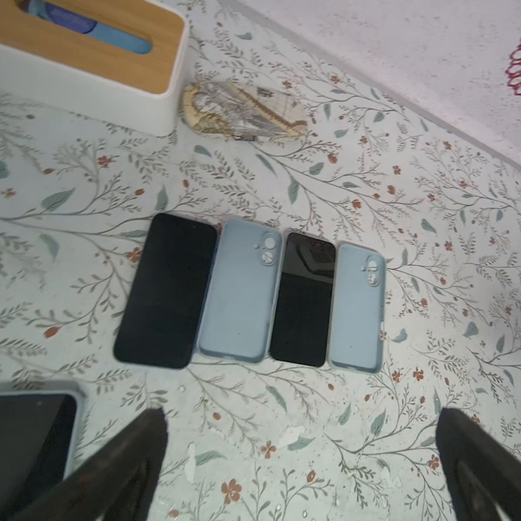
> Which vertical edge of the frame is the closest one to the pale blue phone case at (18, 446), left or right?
left
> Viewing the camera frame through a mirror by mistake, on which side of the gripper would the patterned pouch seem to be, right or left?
right
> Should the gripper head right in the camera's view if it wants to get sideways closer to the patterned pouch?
no
